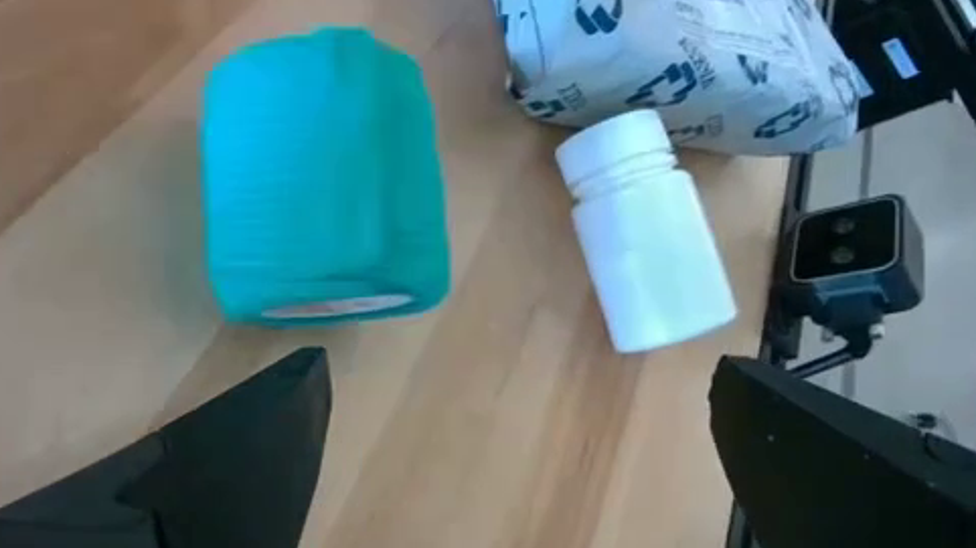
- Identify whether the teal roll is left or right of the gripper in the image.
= left
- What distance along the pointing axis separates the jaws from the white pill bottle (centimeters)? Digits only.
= 9.6
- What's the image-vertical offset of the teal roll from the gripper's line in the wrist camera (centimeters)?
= up: 3.4
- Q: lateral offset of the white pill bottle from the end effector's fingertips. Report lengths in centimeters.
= right: 4.8
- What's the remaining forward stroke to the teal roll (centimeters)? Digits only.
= 3.0
